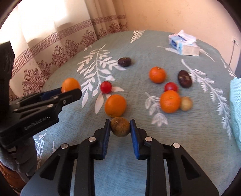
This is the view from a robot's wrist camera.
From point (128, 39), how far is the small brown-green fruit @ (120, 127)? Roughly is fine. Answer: 18 inches
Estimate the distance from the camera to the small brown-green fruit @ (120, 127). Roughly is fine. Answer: 4 inches
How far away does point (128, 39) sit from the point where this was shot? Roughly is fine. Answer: 16 inches
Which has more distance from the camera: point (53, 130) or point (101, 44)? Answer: Point (101, 44)
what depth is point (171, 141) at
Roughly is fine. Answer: 5 inches
